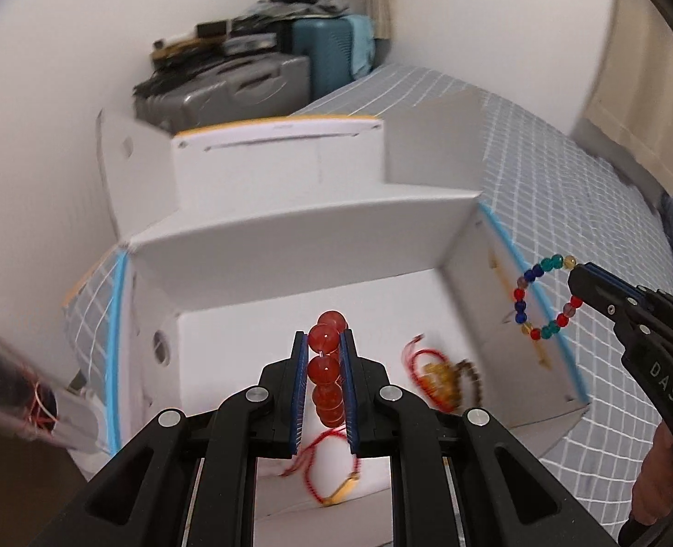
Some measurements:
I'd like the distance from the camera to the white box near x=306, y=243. 0.248m
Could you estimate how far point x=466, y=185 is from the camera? 0.276m
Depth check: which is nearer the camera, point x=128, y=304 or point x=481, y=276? point x=128, y=304
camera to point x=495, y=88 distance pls 0.818m
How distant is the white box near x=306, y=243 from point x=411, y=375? 0.166m
